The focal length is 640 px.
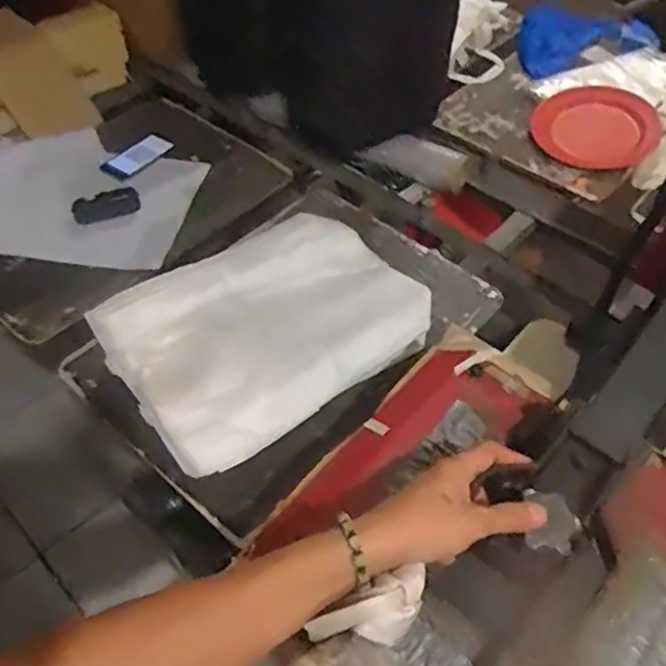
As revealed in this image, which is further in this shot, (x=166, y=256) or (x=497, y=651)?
(x=166, y=256)

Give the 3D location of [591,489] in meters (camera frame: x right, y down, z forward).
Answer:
(0.219, 0.133, 0.541)

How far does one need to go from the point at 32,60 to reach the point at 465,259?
2.848ft

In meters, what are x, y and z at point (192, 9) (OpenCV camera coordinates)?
(-0.257, -0.588, 1.160)

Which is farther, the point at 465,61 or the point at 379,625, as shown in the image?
the point at 465,61

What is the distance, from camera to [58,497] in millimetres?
1513

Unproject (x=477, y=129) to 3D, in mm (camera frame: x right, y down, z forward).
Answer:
(278, -390, 1223)

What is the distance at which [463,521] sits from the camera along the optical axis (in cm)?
46.1

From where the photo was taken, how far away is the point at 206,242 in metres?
1.057

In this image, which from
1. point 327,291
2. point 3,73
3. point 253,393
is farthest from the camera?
point 3,73

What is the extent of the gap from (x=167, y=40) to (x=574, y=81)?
827mm

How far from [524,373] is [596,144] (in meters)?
0.677

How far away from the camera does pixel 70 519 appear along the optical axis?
145.9cm

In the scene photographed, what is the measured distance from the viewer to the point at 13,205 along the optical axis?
1.041 meters

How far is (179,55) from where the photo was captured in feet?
4.294

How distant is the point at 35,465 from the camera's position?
160.8 cm

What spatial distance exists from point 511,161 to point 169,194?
1.974 ft

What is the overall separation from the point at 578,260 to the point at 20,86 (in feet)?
3.528

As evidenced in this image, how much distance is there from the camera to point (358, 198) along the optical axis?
3.667 ft

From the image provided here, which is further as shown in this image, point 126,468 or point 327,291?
point 126,468

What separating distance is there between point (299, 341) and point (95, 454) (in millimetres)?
913

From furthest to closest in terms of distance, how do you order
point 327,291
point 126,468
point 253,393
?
point 126,468
point 327,291
point 253,393

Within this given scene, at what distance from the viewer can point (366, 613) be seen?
0.440m
